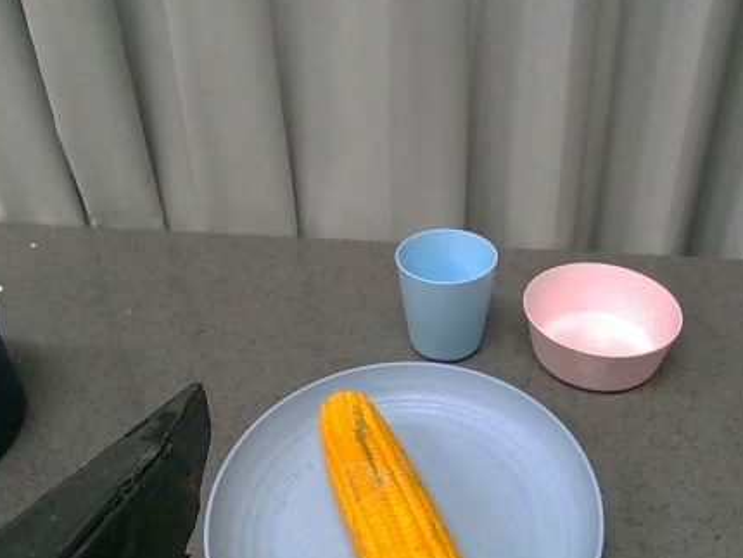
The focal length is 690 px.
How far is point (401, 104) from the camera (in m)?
0.616
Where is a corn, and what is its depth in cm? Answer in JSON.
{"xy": [408, 553], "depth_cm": 33.8}
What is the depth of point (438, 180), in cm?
66.2
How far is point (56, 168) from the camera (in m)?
0.701
